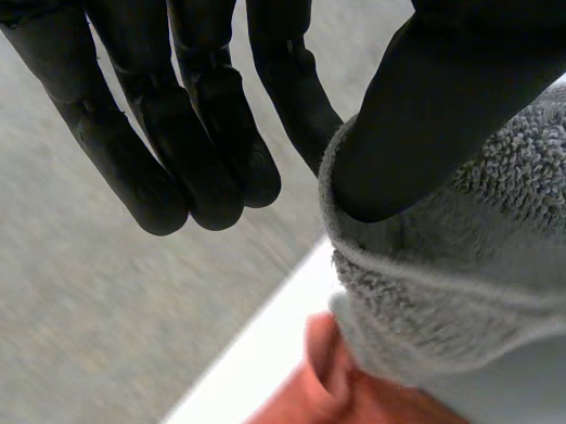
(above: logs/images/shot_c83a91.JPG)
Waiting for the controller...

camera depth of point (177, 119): 12 cm
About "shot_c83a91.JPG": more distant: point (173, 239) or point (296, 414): point (173, 239)
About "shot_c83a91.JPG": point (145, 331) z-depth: 63 cm
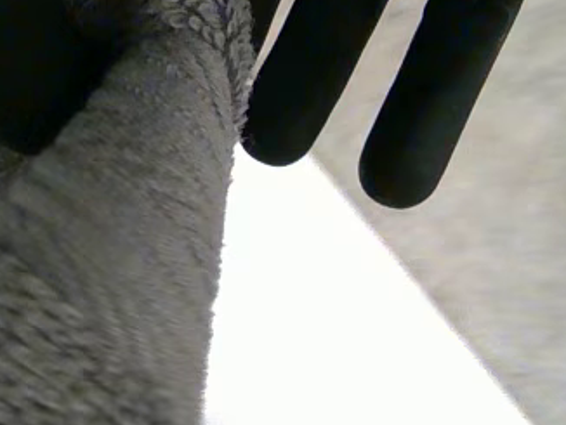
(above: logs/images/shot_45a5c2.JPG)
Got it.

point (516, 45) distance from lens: 57 cm
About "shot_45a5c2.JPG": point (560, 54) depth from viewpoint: 56 cm
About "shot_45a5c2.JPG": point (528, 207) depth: 59 cm
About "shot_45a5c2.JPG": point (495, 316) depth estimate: 62 cm
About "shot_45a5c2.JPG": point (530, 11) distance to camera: 56 cm
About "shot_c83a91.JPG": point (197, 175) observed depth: 12 cm
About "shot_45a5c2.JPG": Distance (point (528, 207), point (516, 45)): 13 cm
